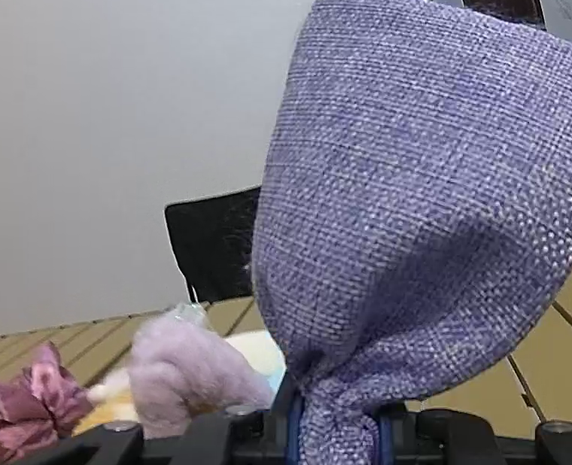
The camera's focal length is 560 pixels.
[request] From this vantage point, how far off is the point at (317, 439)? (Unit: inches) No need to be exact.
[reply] 4 inches.
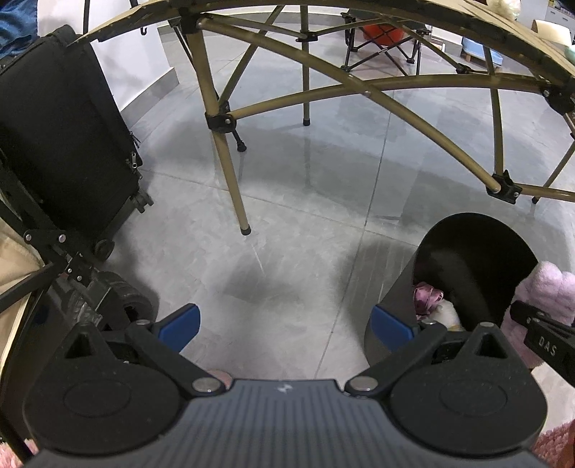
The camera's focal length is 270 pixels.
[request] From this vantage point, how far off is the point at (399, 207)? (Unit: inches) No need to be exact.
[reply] 24 inches.
